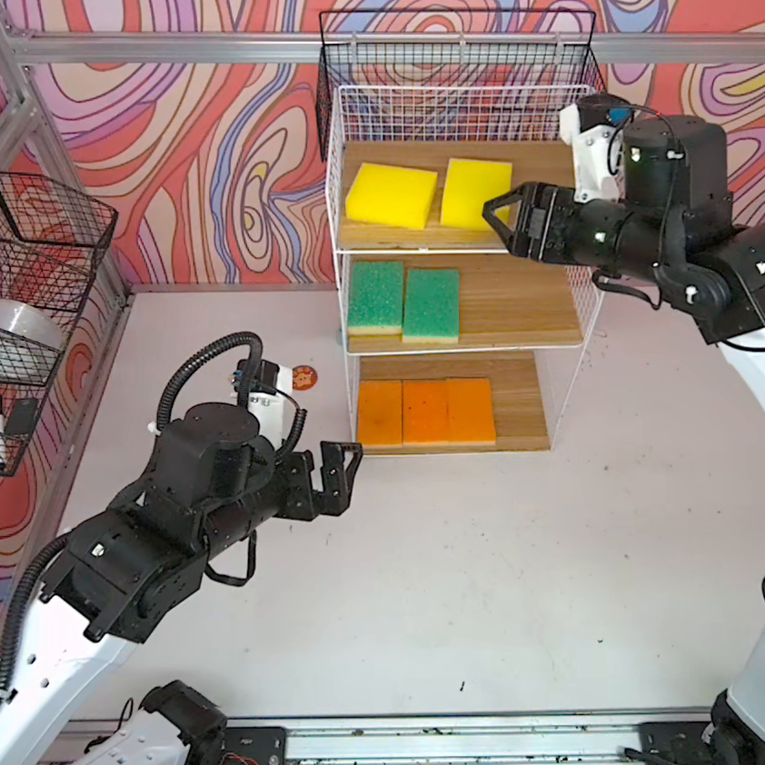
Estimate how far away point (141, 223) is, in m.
1.168
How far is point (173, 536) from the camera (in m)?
0.493
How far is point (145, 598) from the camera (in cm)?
44.7
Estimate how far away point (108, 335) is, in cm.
121.6
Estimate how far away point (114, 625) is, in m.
0.431
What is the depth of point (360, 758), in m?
0.758
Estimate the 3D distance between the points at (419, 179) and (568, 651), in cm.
60.4
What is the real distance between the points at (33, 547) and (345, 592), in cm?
45.6
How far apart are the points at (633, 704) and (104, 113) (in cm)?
108.4
